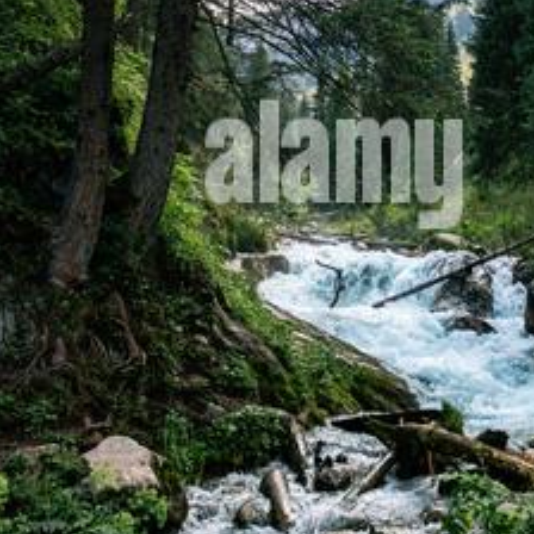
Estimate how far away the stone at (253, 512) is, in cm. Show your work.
Edge pixels: (233, 515), (269, 516)
Real size: about 28.9 cm
Apparent size = sqrt((269 - 233)^2 + (516 - 515)^2) = 36 px
Focal length: about 840 px
Depth = focal length * real size / apparent size = 840 * 28.9 / 36 = 674.3 cm
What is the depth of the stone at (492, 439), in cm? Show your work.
Edge pixels: (476, 436), (508, 447)
Real size: about 33.6 cm
Apparent size = sqrt((508 - 476)^2 + (447 - 436)^2) = 34 px
Depth = focal length * real size / apparent size = 840 * 33.6 / 34 = 830.1 cm
